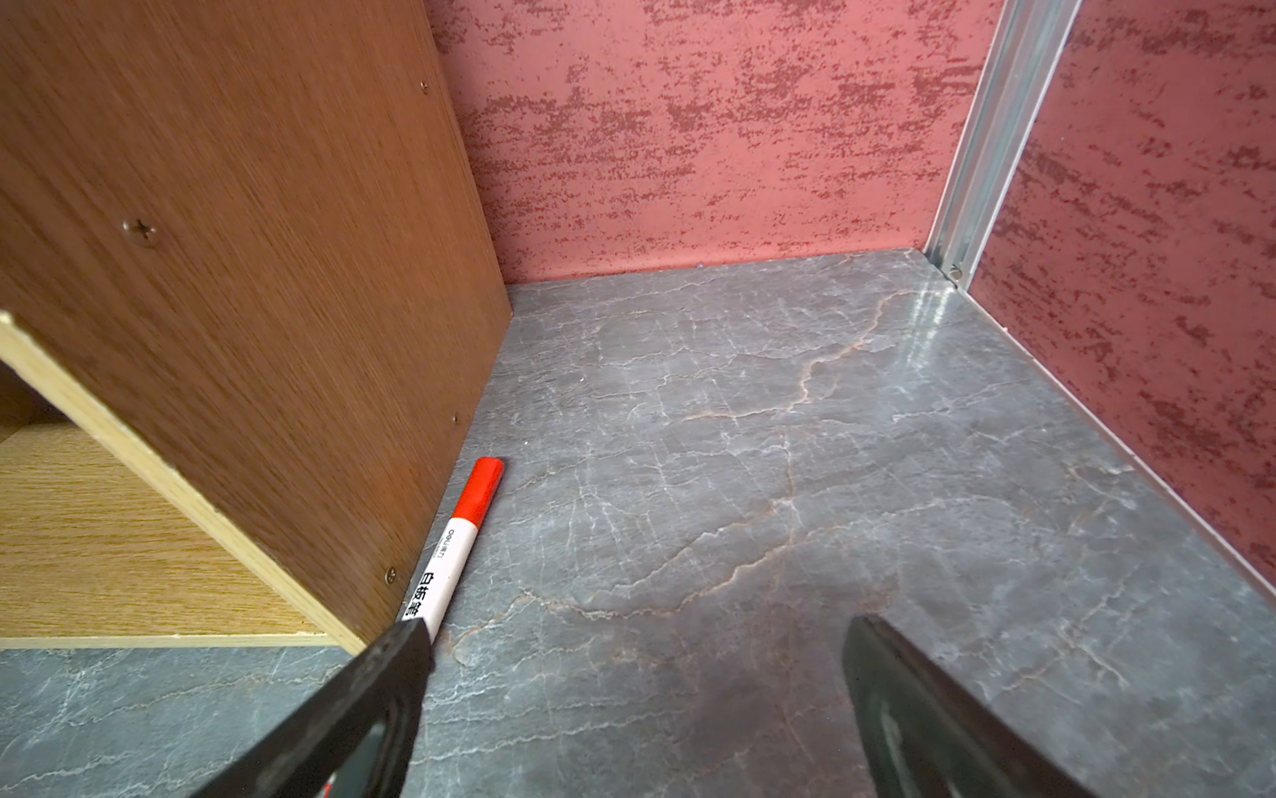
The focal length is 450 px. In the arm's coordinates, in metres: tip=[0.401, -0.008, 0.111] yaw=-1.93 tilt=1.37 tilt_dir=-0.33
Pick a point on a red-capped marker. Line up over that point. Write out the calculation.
Red-capped marker: pixel (456, 546)
Where the gripper would land: (664, 786)
Error right in the picture ≈ -0.094 m
Error up in the picture ≈ 0.082 m
Picture right, in the arm's axes = (cos(yaw), sin(yaw)) = (cos(-1.93), sin(-1.93)) = (-0.352, -0.936)
Picture up, in the arm's axes = (-sin(yaw), cos(yaw)) = (0.936, -0.352)
Move = error right × picture right + error up × picture up = -0.094 × (-0.352, -0.936) + 0.082 × (0.936, -0.352) = (0.110, 0.059) m
New position = tip + move = (0.401, -0.008) + (0.110, 0.059) = (0.511, 0.051) m
Length of the move = √(0.110² + 0.059²) = 0.125 m
Lined up before the move (within 0.02 m)? 0.125 ≥ 0.02, so no
